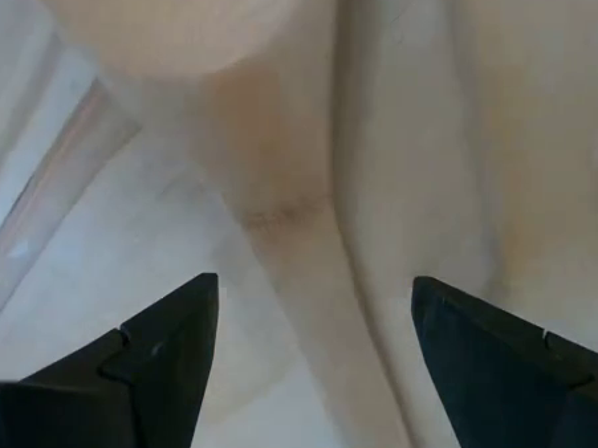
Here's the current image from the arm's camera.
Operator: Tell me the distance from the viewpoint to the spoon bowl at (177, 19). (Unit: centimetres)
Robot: 8 cm
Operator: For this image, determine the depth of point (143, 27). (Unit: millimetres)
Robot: 84 mm
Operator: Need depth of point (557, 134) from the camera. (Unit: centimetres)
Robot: 9 cm
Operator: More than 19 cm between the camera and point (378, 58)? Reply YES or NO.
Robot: NO
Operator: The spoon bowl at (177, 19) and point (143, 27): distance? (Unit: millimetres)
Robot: 8 mm
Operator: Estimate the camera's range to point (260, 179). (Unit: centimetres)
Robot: 10 cm
